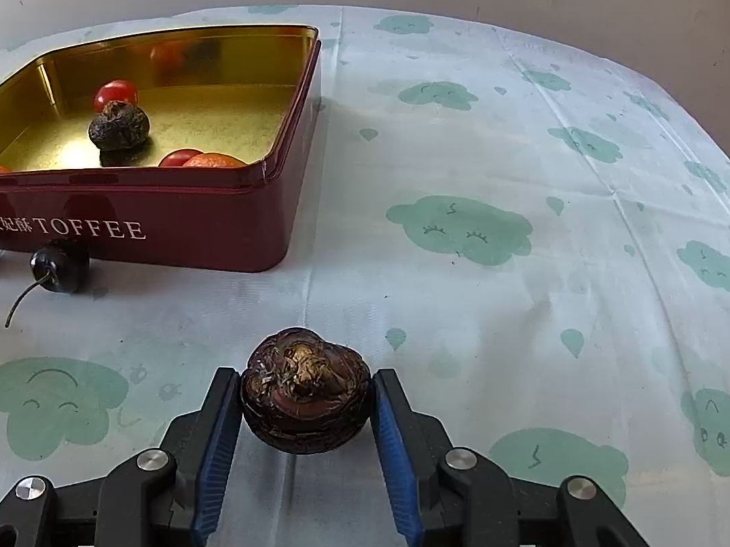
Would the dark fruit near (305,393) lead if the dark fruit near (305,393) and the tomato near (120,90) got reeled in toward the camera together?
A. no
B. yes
B
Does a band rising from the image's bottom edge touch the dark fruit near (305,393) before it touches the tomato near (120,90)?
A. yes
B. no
A
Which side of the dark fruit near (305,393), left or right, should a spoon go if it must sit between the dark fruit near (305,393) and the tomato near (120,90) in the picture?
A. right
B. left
B
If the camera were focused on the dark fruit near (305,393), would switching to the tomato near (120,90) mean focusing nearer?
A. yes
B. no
B
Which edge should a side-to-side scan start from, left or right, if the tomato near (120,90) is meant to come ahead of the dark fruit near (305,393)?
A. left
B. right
A
